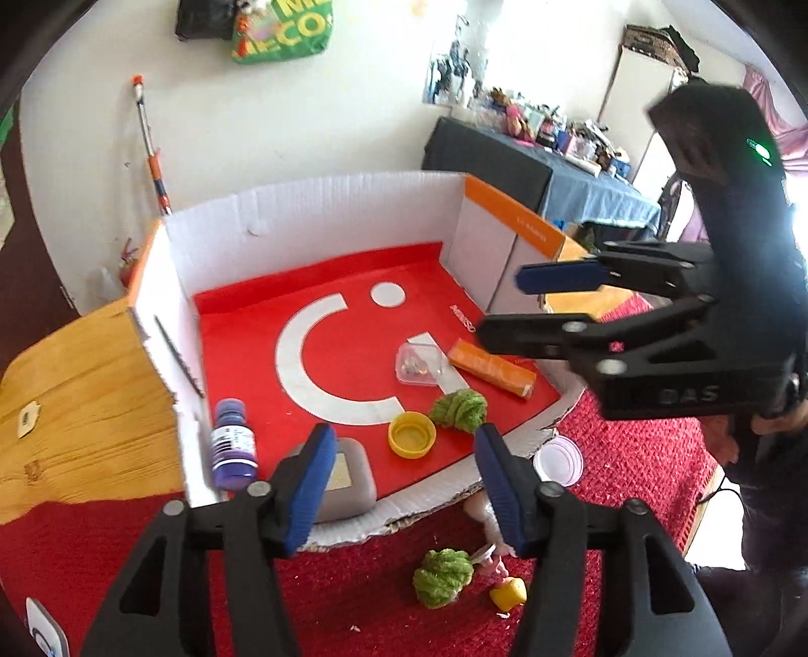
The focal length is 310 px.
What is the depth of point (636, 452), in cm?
22.2
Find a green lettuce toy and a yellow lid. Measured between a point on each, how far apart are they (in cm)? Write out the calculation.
Green lettuce toy: pixel (460, 410), depth ≈ 19.6 cm
Yellow lid: pixel (411, 440), depth ≈ 20.2 cm
Offset in the image plane ≈ 3.8 cm
Depth offset = 20.2 - 19.6 = 0.6 cm
Total distance = √(offset in the image plane² + depth offset²) = √(3.8² + 0.6²) = 3.8 cm
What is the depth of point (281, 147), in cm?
93.2
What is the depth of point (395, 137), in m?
1.121
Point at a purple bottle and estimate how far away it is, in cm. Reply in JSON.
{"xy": [232, 445], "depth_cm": 15.5}
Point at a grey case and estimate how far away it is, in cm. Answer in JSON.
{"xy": [346, 480], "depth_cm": 15.7}
